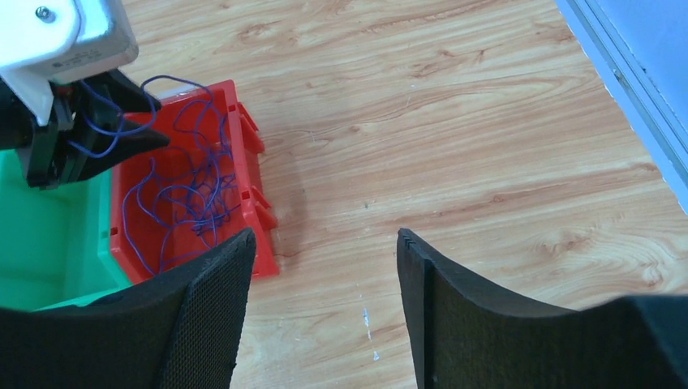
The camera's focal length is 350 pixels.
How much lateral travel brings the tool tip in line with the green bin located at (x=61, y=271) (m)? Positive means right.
-0.282

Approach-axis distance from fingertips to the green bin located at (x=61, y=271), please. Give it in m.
0.086

